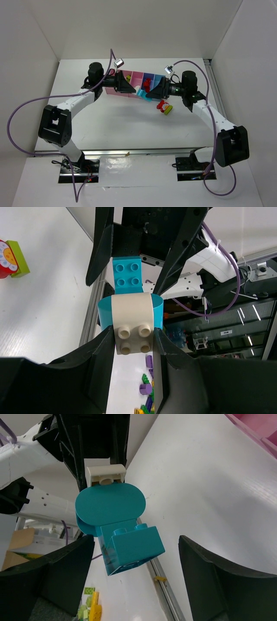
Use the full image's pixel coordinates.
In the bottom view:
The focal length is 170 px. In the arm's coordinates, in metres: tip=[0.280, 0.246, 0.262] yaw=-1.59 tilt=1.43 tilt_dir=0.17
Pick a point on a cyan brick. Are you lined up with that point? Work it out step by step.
Cyan brick: at (132, 545)
Going straight down, the gripper lands at: (135, 538)
Error right in the image ~ 0.030 m
Error up in the image ~ -0.018 m
Image right, in the arm's axes = (cos(yaw), sin(yaw)) = (cos(-1.59), sin(-1.59)) = (-0.019, -1.000)
Image up, in the arm's axes = (-sin(yaw), cos(yaw)) = (1.000, -0.019)
Move = error right * image right + error up * image up = 0.030 * (-0.019, -1.000) + (-0.018) * (1.000, -0.019) = (-0.019, -0.030) m
Goal = tip + move = (0.280, 0.246) + (-0.019, -0.030) = (0.261, 0.216) m
Distance to move = sqrt((-0.019)**2 + (-0.030)**2) = 0.036 m
Lined up (within 0.02 m)? 0.036 >= 0.02, so no
